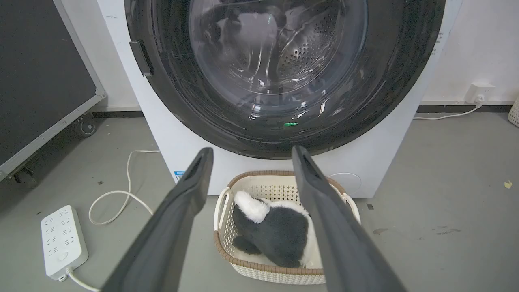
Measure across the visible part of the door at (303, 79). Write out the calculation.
Actual span: about 47.6 cm
Edge pixels: (147, 79), (416, 79)
Apparent span = 416 - 147 = 269 px
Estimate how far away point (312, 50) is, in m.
0.379
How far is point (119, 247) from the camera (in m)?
0.553
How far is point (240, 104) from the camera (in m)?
0.444
